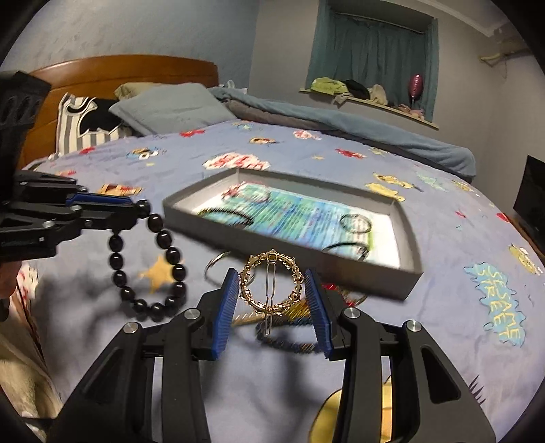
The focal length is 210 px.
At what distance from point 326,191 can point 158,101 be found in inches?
38.63

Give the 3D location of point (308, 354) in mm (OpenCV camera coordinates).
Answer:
(27, 93, 126)

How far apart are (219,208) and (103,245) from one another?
17.2cm

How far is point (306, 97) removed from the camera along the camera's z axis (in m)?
2.043

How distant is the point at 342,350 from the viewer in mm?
63

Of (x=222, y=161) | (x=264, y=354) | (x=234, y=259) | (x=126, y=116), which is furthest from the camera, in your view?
(x=126, y=116)

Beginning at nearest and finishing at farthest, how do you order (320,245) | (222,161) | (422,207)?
(320,245) < (422,207) < (222,161)

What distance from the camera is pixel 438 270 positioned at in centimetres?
19.7

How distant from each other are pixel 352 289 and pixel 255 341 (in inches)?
3.86

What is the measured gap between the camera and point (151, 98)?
79.1cm

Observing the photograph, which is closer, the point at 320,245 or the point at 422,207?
the point at 320,245

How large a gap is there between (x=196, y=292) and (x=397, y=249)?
23.7cm

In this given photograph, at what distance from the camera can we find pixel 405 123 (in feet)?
5.664

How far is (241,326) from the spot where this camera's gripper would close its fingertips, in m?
0.049

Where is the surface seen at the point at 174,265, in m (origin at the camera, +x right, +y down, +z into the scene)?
(-0.077, 0.034, 0.155)

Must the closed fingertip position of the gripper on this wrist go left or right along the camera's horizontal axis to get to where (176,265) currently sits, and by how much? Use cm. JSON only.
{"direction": "left", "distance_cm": 7.7}

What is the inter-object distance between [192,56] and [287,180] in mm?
1745

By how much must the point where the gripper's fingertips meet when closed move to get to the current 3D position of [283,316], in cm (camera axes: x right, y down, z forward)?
(0.9, 3.4, 1.9)

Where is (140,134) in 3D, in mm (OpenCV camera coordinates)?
(-562, -388, 728)

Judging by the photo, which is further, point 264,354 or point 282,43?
point 282,43

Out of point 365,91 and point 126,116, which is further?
point 365,91

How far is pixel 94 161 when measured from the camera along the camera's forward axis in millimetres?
482

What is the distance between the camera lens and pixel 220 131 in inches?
32.82

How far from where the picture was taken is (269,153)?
61.0 cm

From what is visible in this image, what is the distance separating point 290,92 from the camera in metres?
2.077

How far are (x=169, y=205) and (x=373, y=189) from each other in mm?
398

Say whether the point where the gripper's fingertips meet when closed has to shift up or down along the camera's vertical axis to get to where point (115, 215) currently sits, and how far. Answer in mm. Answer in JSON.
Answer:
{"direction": "up", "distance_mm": 42}
